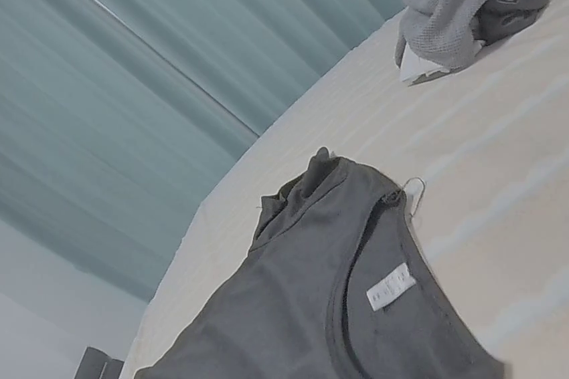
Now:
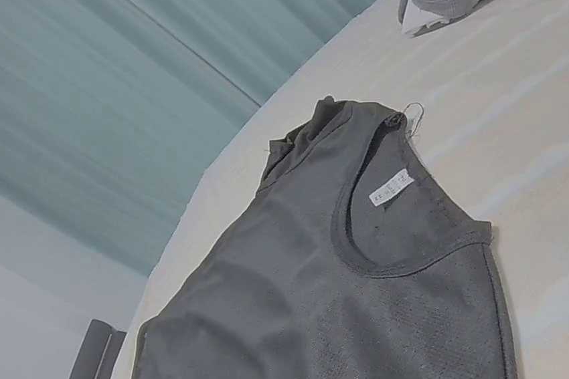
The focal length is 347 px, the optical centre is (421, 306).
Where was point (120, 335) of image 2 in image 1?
[116, 366]
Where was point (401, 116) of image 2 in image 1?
[401, 193]
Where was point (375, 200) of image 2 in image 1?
[373, 301]
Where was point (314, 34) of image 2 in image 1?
[310, 66]
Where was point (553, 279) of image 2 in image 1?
out of view
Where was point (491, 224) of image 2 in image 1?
[503, 363]
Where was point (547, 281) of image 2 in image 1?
out of view
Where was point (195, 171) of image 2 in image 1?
[191, 201]
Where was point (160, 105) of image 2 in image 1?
[156, 134]
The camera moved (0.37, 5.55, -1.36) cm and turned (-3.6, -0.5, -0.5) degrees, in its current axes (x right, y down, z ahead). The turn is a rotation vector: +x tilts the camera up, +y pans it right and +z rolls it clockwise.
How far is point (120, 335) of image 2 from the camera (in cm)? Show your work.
Same point in image 1: (116, 366)
Lens distortion: too large to triangulate
Depth ≈ 186.1 cm
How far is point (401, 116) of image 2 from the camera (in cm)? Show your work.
Same point in image 1: (401, 193)
Lens distortion: too large to triangulate
Depth ≈ 27.4 cm
